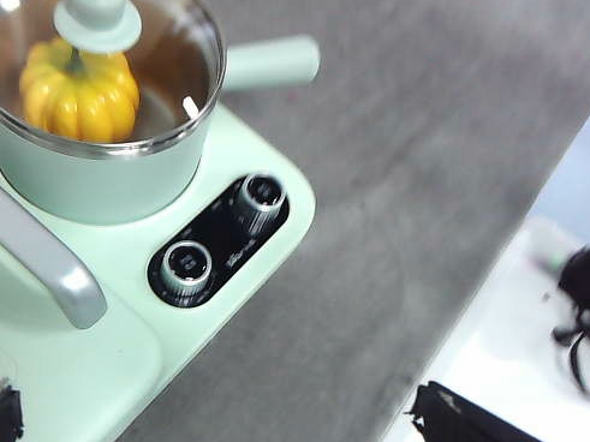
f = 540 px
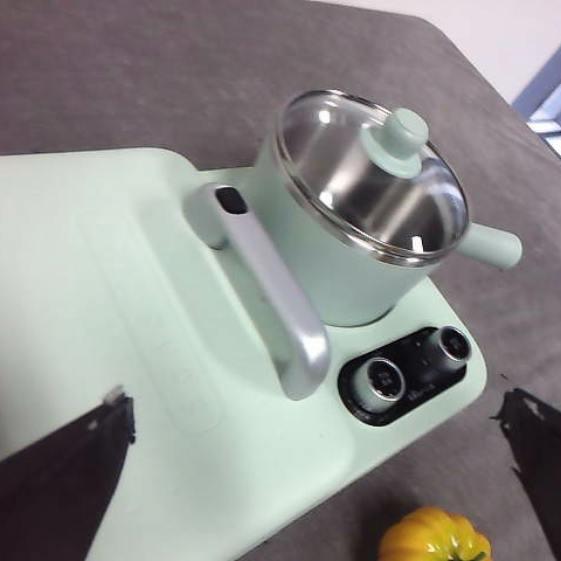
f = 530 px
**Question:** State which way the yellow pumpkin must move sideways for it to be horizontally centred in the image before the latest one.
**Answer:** right

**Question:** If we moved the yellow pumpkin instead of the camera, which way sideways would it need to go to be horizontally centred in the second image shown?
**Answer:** left

